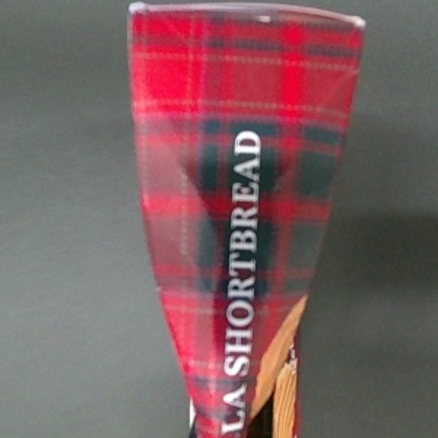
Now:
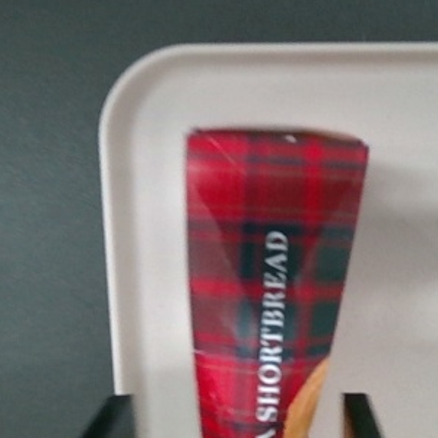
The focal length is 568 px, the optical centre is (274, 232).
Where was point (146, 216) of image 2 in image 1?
out of view
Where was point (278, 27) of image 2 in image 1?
out of view
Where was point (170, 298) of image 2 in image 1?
out of view
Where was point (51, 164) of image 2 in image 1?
out of view
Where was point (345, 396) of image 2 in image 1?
on the gripper
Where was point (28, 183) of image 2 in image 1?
out of view
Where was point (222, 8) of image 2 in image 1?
out of view
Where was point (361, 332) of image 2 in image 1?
out of view
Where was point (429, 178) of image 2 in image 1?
out of view
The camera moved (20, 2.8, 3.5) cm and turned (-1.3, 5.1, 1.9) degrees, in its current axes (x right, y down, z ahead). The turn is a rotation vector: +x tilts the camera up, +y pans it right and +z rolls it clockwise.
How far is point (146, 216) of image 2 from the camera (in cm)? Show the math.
In image 1: out of view, so can't triangulate
Estimated depth ≈ 22.1 cm
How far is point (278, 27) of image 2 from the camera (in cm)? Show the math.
In image 1: out of view, so can't triangulate
Estimated depth ≈ 22.0 cm
